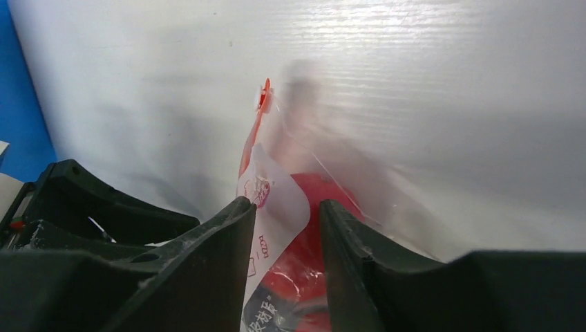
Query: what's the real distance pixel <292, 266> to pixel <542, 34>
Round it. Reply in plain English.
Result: Pixel <292, 266> and pixel <542, 34> are 15 cm apart.
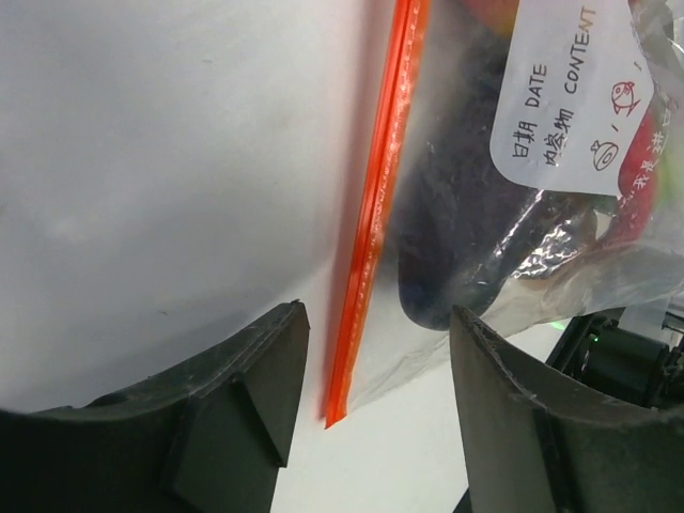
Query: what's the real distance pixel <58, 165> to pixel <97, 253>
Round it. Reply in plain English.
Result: Pixel <58, 165> and pixel <97, 253> are 2 cm apart.
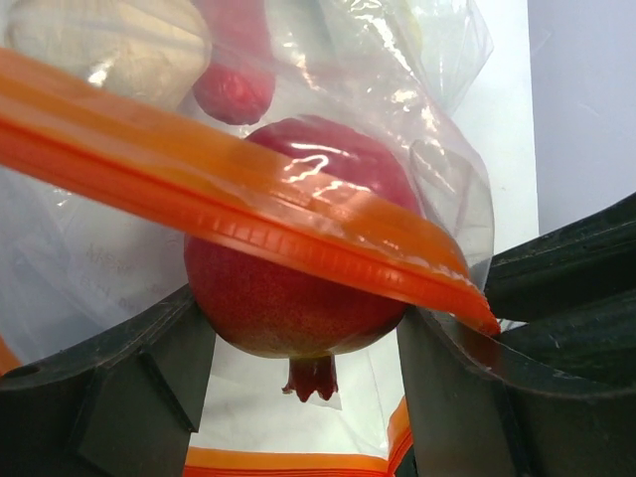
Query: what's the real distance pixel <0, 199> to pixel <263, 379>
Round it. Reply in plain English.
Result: Pixel <0, 199> and pixel <263, 379> are 12 cm apart.
